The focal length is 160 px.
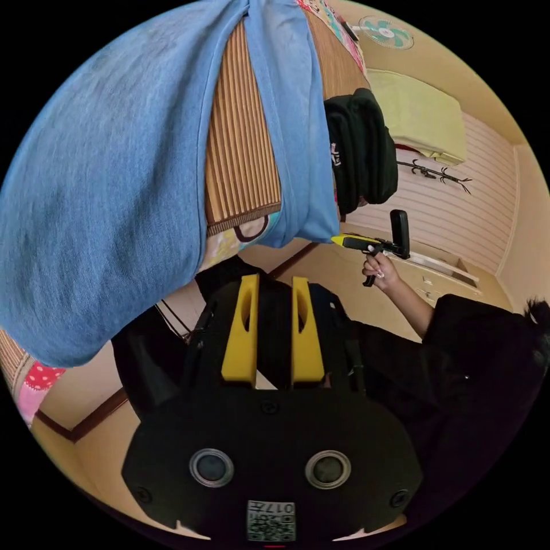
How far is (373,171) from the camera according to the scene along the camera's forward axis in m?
0.384

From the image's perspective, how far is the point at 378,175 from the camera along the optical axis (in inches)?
15.64

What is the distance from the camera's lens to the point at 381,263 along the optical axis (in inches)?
13.55
